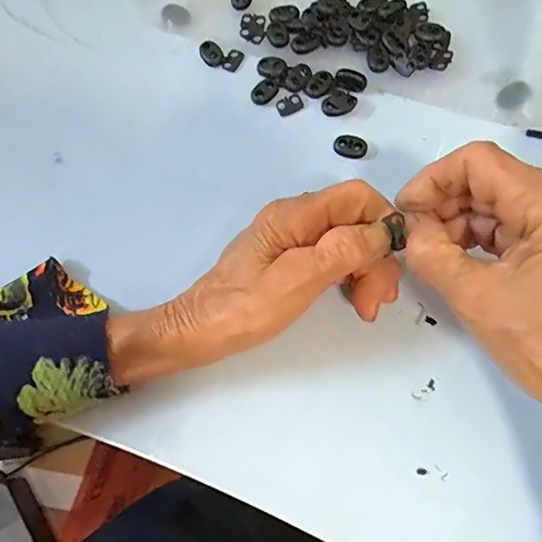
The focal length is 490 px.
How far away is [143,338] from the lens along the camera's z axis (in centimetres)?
24.8

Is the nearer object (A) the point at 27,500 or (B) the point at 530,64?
(B) the point at 530,64

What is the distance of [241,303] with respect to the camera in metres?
0.235

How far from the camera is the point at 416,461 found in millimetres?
264

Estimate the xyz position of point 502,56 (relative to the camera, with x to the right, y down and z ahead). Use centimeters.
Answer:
(15.6, -14.4, 32.9)

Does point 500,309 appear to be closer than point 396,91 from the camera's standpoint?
Yes

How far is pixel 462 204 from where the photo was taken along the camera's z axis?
233 mm

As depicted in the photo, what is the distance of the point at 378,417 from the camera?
0.274 metres

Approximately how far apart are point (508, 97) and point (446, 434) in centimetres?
21.8

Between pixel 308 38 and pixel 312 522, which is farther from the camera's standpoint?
pixel 308 38

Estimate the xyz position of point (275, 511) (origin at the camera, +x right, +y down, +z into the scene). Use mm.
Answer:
(3, 131, 267)

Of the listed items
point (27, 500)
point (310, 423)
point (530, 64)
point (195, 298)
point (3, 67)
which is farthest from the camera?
point (27, 500)

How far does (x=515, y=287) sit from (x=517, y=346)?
23 millimetres

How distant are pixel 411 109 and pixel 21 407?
29.7cm

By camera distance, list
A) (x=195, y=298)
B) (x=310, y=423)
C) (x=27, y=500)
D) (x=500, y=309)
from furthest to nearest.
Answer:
(x=27, y=500) > (x=310, y=423) > (x=195, y=298) > (x=500, y=309)

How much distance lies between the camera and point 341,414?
0.278m

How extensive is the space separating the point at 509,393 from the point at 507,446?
0.028 metres

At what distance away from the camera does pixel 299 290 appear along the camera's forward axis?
23.1cm

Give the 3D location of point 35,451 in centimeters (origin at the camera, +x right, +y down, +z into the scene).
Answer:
(-32.7, 25.1, 68.0)

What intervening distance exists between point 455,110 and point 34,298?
0.300 metres

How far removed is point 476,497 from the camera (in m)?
0.253

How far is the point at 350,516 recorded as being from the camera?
0.260 m

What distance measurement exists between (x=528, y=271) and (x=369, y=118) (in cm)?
18.0
